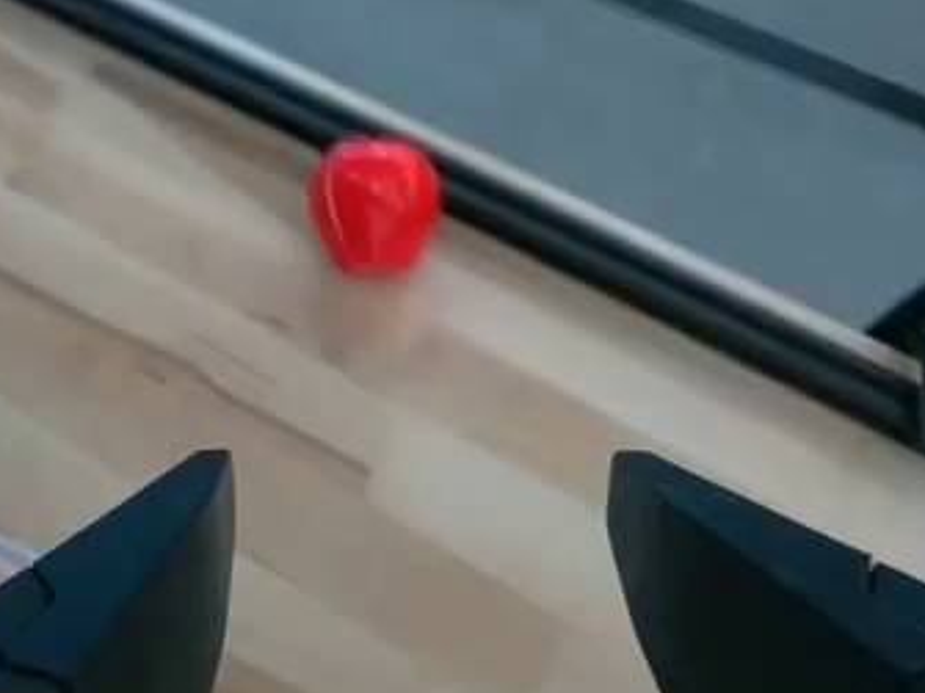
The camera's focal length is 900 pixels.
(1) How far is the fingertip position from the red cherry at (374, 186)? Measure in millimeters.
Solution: 289mm
